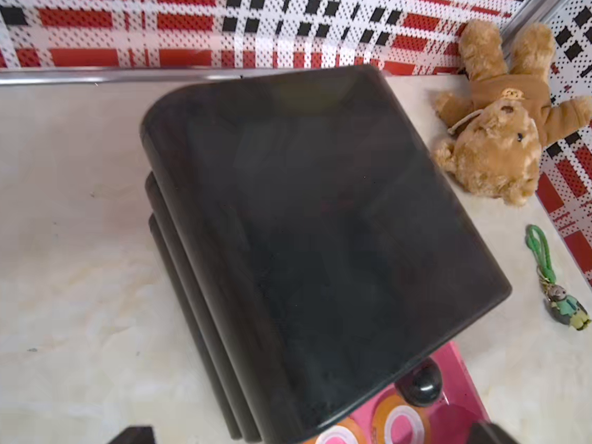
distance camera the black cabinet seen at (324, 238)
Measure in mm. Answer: Looks like 201 millimetres.
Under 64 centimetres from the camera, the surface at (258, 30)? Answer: Yes.
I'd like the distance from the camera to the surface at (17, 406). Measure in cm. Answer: Roughly 26.8 centimetres.
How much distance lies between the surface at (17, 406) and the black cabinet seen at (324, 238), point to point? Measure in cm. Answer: Close to 26.8 centimetres.
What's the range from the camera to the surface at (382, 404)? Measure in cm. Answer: I'd say 27.8 centimetres.
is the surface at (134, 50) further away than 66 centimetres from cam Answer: No.
